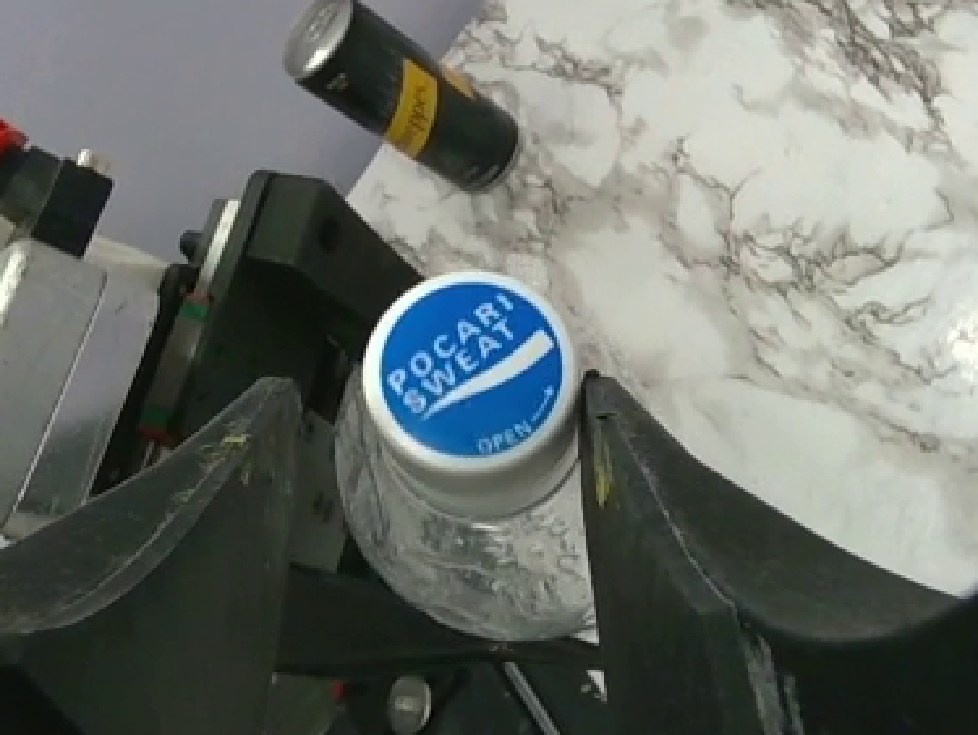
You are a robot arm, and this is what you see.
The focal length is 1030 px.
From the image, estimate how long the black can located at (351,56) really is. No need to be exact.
6 inches.
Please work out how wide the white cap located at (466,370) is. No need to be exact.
1 inch.
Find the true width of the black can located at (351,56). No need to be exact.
2 inches.
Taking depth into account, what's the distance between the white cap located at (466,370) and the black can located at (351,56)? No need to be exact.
17 inches.
